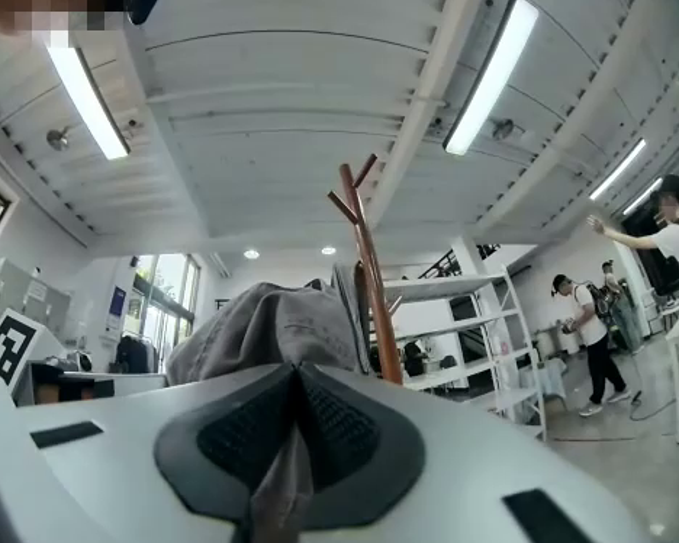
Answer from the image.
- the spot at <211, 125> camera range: 1.30 m.
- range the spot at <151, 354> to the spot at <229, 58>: 4.68 m.
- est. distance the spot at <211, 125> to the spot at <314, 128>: 0.82 m.
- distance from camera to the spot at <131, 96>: 0.74 m.
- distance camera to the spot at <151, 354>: 3.10 m.
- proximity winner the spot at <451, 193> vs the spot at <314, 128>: The spot at <314, 128>.
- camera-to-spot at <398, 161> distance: 1.81 m.
